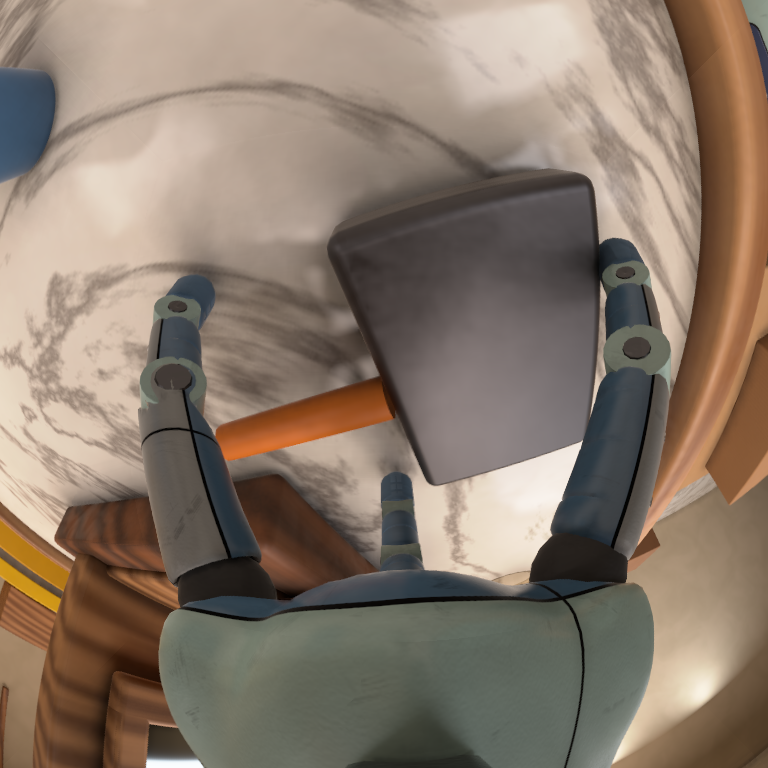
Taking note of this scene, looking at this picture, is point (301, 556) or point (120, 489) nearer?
point (301, 556)

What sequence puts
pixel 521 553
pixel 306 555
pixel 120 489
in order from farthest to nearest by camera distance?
pixel 521 553 → pixel 120 489 → pixel 306 555

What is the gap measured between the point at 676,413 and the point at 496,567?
264 millimetres

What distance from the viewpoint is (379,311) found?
0.329 feet

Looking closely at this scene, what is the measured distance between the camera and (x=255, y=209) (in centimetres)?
10.3

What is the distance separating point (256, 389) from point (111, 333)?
8.7cm

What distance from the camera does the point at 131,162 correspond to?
82 mm

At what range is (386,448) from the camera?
184 millimetres

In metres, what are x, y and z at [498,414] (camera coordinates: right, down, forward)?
(0.047, 0.013, 0.130)

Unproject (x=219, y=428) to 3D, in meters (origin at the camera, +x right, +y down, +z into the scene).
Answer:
(-0.075, 0.020, 0.136)

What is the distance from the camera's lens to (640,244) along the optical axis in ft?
0.37

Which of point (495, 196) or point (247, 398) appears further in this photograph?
point (247, 398)

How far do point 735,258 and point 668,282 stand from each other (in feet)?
0.14

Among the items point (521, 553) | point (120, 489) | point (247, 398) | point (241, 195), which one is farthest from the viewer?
point (521, 553)

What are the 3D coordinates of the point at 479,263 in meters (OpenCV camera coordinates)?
(0.029, -0.036, 0.091)

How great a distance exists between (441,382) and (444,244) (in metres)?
0.05

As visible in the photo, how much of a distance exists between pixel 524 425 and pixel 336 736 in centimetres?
13.7

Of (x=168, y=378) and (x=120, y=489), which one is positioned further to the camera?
(x=120, y=489)

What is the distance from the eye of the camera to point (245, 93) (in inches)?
2.96

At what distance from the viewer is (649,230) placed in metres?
0.11

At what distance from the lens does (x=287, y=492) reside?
18.9cm

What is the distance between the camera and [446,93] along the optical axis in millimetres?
80

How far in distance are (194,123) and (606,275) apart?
151mm
